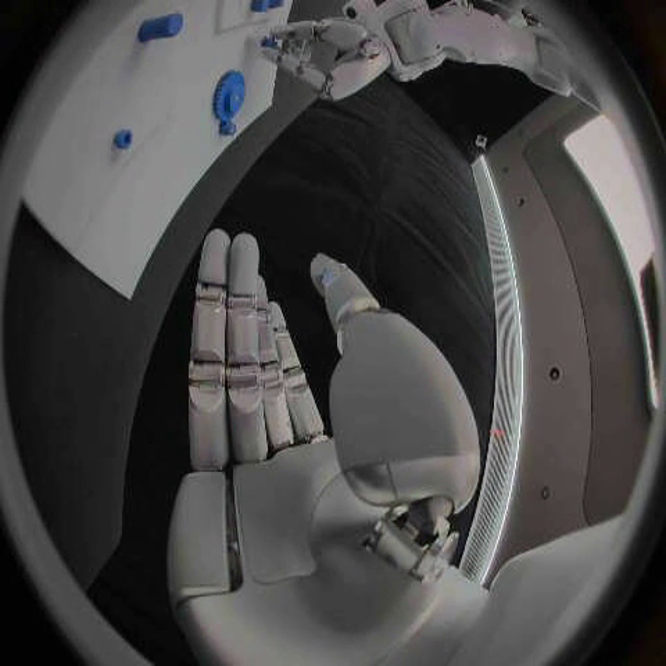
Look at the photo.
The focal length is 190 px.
Q: Based on this photo, what's the distance between the spot at (x=404, y=178) and the spot at (x=287, y=249)?
A) 1.013 metres B) 0.620 metres
A: A) 1.013 metres
Q: is the camera less than 0.1 metres away from the spot at (x=214, y=211)
A) No B) Yes
A: A) No
Q: Give me the range from the camera to the spot at (x=391, y=193).
A) 0.243 metres B) 0.497 metres C) 1.015 metres D) 2.074 metres
A: C) 1.015 metres
Q: Find the real distance, not the image one, between the spot at (x=391, y=193) and the spot at (x=283, y=283).
A) 0.130 metres B) 0.456 metres C) 0.853 metres D) 0.244 metres
A: C) 0.853 metres
